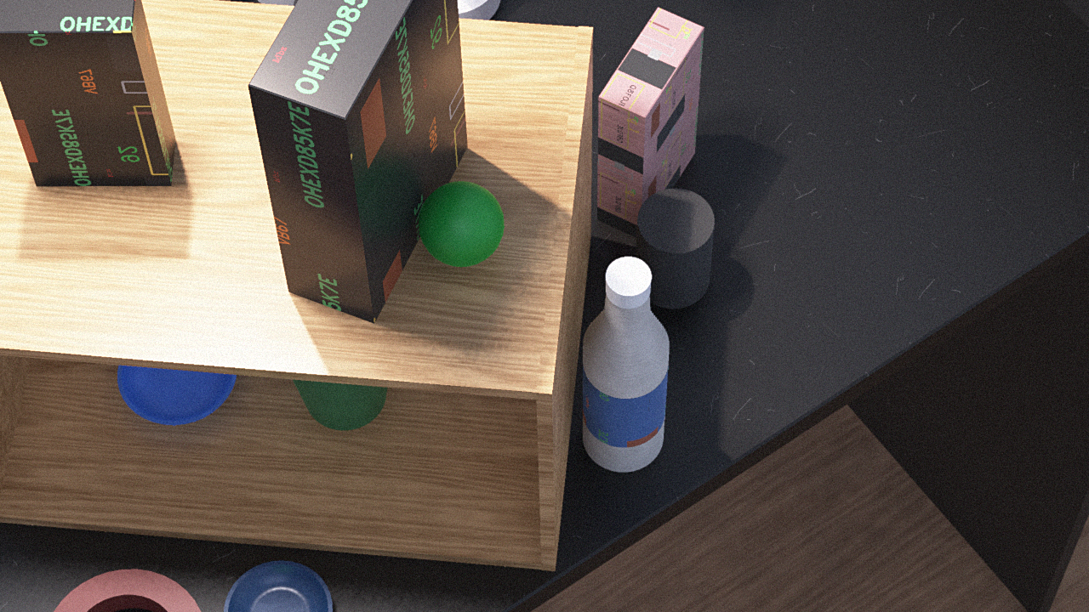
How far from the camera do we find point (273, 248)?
5.326ft

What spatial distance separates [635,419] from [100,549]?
400 millimetres

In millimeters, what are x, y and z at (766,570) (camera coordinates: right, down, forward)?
(250, 297, 2808)

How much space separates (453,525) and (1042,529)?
101.4cm

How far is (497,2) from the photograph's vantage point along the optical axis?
2.04 m

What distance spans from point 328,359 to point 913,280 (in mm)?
541

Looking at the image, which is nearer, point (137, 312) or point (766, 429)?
point (137, 312)

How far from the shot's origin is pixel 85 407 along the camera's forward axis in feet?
6.11

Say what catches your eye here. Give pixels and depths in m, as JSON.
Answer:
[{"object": "box", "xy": [648, 118], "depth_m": 1.806}]

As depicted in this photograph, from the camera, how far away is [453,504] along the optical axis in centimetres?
181.7

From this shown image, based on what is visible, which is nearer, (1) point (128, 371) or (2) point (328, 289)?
(2) point (328, 289)

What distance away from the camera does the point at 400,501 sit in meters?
1.82

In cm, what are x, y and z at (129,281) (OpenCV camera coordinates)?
(-26.7, -1.6, 161.2)

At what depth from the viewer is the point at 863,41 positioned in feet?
6.67

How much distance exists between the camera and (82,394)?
186.6 centimetres

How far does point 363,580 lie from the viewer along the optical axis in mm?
1799

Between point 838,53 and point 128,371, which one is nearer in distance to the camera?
point 128,371

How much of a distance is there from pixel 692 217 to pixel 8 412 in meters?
0.52
